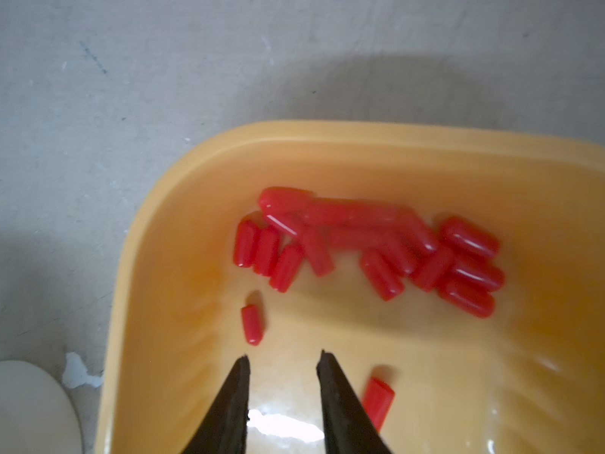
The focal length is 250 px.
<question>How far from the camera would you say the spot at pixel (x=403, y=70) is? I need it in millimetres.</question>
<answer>138 mm</answer>
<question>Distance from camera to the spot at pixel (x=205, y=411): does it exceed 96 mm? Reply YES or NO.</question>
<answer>YES</answer>
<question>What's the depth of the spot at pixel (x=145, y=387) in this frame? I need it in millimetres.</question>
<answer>88 mm</answer>
